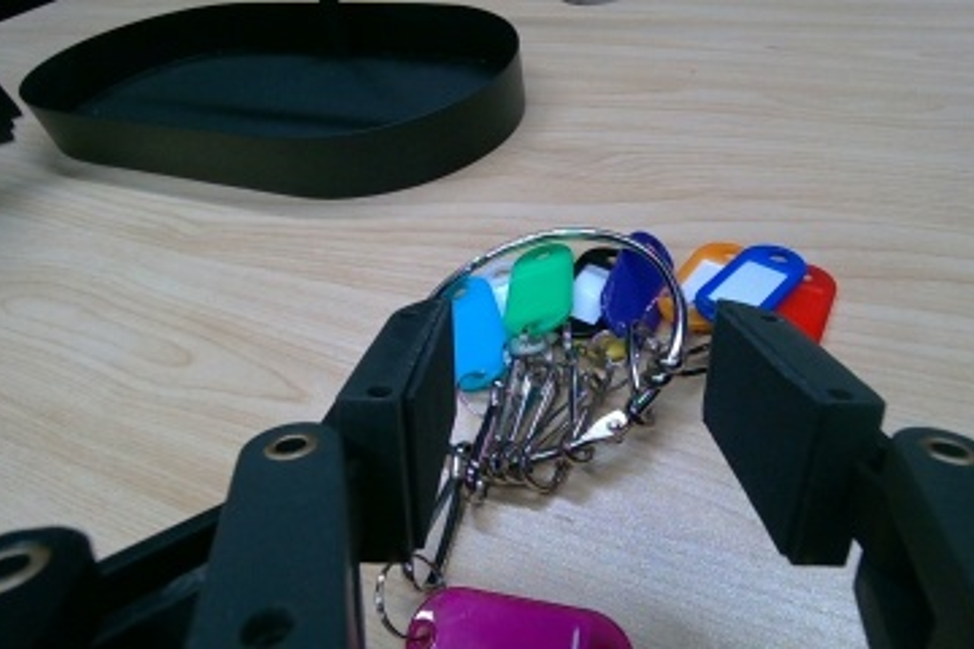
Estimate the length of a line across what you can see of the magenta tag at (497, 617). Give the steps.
True size ≈ 4.1 cm
Opposite edges: (412, 617), (610, 617)
Size in the image = 610 − 412 = 198 px
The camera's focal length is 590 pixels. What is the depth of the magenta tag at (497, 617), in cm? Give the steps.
Distance from the camera = focal length × true size ÷ size in the image = 590 × 4.1 ÷ 198 = 12.2 cm
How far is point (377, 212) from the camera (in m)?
0.25
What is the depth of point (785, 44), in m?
0.33
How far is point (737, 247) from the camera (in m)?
0.20
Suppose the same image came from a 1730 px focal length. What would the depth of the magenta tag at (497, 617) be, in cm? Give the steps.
Distance from the camera = focal length × true size ÷ size in the image = 1730 × 4.1 ÷ 198 = 35.8 cm
